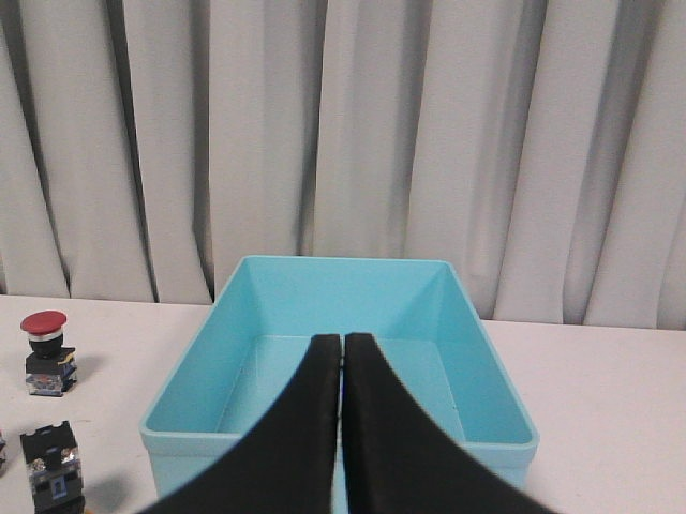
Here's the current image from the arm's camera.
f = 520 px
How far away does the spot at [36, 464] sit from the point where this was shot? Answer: 32.5 centimeters
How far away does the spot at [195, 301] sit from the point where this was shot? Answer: 70.3 centimeters
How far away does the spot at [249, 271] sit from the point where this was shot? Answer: 58.9 centimeters
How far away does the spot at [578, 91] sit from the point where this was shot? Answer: 54.4 centimeters
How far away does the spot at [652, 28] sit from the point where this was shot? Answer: 53.4 centimeters
